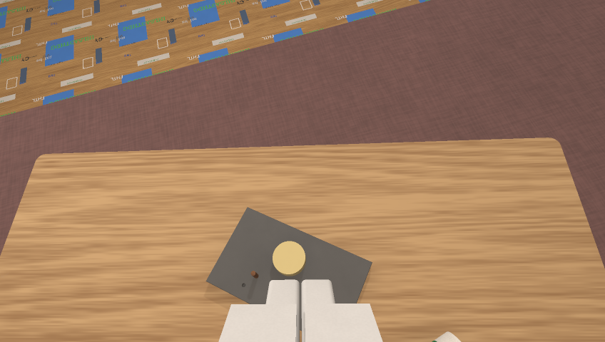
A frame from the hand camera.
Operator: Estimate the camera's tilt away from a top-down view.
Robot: 26 deg
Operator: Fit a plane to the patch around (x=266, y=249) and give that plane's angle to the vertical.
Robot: 90 deg
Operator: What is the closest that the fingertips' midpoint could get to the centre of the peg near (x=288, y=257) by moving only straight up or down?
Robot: 6.7 cm
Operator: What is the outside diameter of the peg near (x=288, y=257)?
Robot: 3.4 cm
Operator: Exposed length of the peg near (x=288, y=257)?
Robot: 1.2 cm
